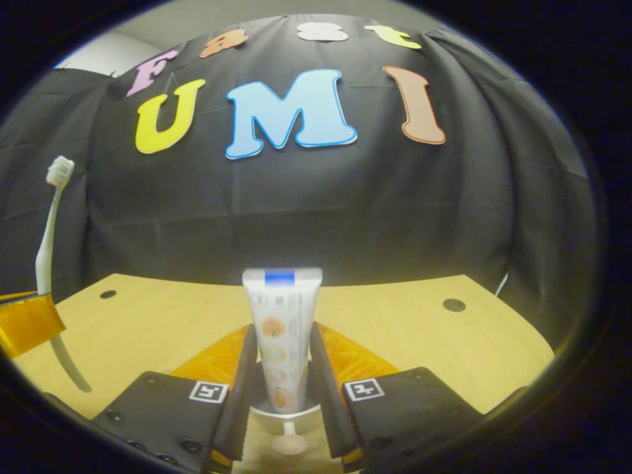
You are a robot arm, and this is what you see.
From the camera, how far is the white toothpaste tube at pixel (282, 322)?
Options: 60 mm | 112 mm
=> 112 mm
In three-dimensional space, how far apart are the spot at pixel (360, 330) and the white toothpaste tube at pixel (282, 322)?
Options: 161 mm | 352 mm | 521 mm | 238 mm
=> 238 mm
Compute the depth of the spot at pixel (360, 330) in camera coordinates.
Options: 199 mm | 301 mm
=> 301 mm
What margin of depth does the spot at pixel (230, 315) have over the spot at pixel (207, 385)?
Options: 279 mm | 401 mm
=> 279 mm
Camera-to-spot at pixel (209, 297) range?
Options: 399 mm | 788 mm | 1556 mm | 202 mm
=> 399 mm
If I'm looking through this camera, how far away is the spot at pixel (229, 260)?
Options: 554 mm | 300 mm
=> 554 mm
